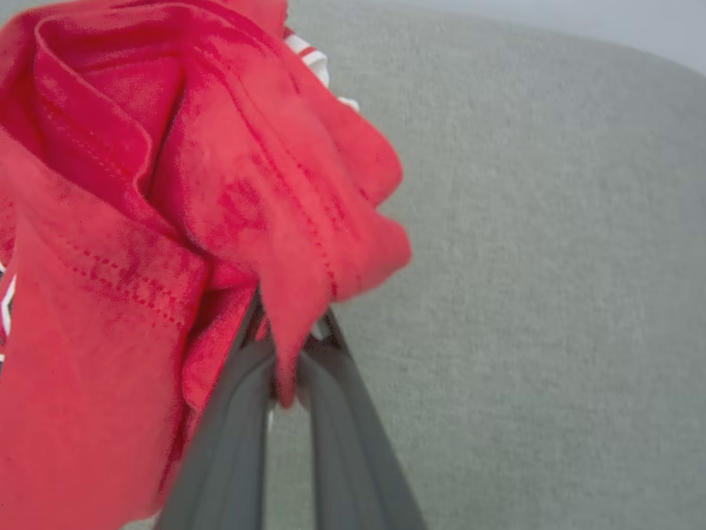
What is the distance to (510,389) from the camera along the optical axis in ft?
0.68

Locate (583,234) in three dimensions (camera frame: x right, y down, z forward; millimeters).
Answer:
(128, -17, 251)

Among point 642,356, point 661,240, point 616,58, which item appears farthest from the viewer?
point 616,58

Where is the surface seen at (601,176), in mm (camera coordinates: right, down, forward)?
(149, -54, 273)

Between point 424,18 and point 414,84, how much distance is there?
0.244 ft

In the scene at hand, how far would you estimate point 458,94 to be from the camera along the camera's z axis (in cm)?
27.6

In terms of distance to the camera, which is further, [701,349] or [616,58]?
[616,58]

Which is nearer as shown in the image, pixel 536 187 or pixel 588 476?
pixel 588 476

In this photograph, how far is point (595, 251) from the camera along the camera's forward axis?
0.25 m

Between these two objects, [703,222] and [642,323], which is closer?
[642,323]

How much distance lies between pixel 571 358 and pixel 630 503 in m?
0.07

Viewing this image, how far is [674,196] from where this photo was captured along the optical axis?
28.1 centimetres

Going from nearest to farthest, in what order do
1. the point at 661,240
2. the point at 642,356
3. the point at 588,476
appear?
the point at 588,476
the point at 642,356
the point at 661,240

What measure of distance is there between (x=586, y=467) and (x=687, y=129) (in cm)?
25.2

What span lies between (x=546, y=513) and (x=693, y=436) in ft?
0.30

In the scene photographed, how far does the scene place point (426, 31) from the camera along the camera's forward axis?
0.986 ft

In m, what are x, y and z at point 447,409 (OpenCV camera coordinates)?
(0.043, 0.066, 0.197)

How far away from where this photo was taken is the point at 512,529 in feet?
0.61

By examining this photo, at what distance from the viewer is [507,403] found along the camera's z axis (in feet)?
0.67

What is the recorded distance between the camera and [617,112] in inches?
11.94

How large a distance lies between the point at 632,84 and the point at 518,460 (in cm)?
28.1

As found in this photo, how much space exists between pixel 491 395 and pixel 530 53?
248 mm

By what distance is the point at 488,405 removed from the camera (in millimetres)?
202
